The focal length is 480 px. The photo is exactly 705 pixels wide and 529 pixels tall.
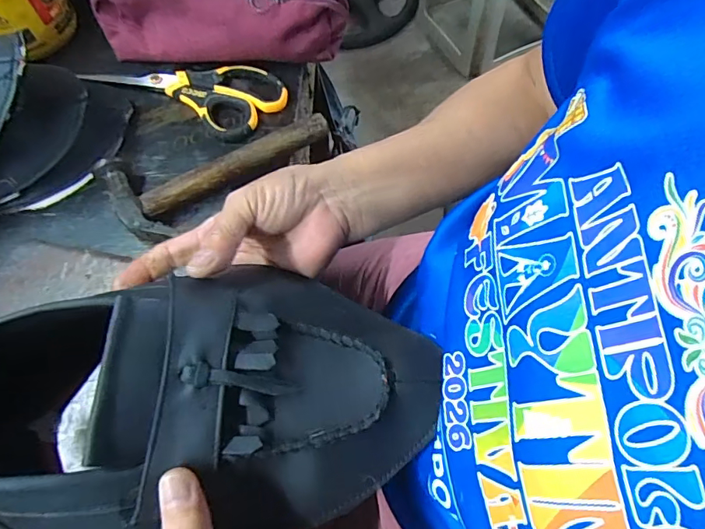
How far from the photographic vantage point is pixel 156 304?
0.865ft

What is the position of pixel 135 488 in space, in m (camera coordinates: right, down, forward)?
(-0.100, 0.104, 0.235)

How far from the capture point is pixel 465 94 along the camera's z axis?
0.363 meters

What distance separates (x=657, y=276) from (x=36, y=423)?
0.337 meters

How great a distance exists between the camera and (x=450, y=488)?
0.801 ft

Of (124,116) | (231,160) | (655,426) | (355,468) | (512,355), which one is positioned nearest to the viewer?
(655,426)

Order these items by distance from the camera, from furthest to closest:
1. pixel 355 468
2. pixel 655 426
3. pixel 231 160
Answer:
pixel 231 160, pixel 355 468, pixel 655 426

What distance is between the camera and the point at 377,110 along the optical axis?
139.1 cm

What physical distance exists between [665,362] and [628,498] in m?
0.050

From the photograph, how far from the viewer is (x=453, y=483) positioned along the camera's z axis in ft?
0.793

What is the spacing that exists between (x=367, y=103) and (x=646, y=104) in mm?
1308

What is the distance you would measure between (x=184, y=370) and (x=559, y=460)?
180 mm

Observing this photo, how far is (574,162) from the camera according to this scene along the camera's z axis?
0.656 feet

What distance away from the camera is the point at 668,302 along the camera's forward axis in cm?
15.6

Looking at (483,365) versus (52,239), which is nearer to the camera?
(483,365)

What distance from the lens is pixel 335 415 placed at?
271 mm

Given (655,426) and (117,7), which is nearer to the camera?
(655,426)

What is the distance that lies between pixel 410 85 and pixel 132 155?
1.114m

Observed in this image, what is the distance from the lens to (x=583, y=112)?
0.666 feet

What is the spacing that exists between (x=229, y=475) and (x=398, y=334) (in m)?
0.126

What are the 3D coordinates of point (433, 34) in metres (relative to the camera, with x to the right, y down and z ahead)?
(0.258, -0.716, 1.495)

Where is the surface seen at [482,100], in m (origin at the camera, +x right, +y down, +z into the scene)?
(0.098, -0.122, 0.355)

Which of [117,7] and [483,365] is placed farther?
[117,7]
